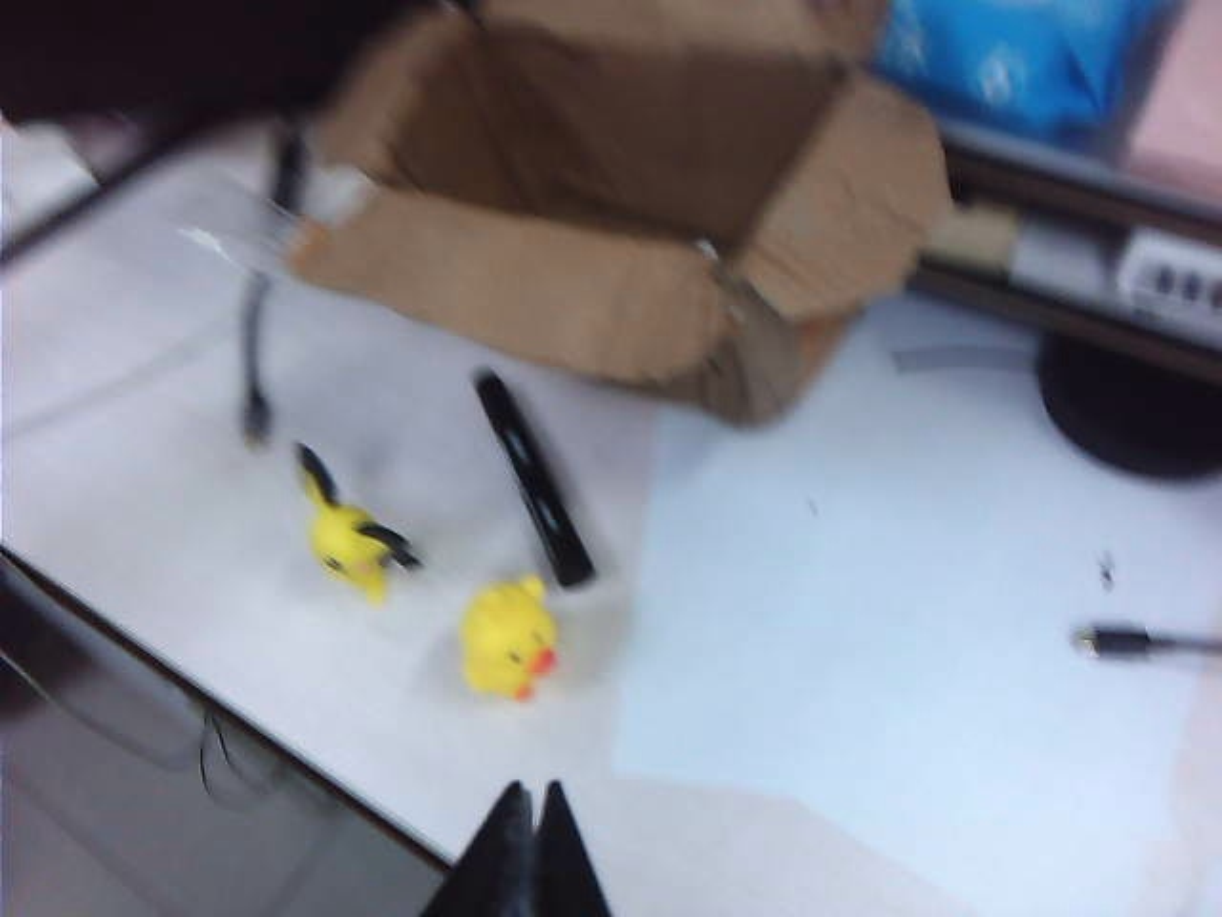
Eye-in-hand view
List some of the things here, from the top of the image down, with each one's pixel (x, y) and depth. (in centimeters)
1. blue plastic bag: [1030, 65]; 37.2 cm
2. brown cardboard box: [688, 199]; 45.7 cm
3. white power strip: [1171, 281]; 38.8 cm
4. black round base: [1133, 415]; 41.8 cm
5. yellow pikachu figurine: [356, 549]; 37.3 cm
6. black marker: [569, 560]; 39.5 cm
7. yellow pikachu figurine: [508, 639]; 34.2 cm

